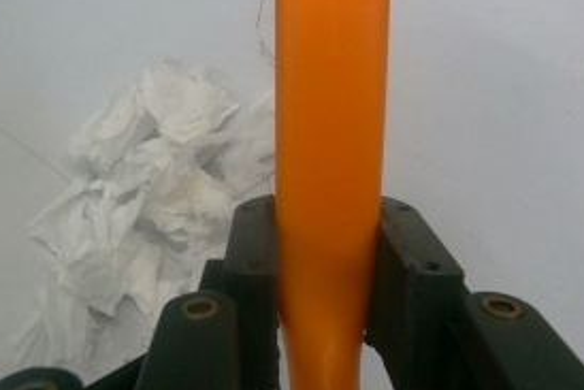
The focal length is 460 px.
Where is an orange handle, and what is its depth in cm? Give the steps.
Position in the image: (331, 167)
Edge pixels: (276, 208), (380, 208)
Size in the image = 380 - 276 = 104 px
Real size ≈ 2.1 cm
Depth = focal length × real size / size in the image = 460 × 2.1 / 104 = 9.3 cm
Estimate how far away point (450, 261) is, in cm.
7.9
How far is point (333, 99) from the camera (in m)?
0.086
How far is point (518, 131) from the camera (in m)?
0.225
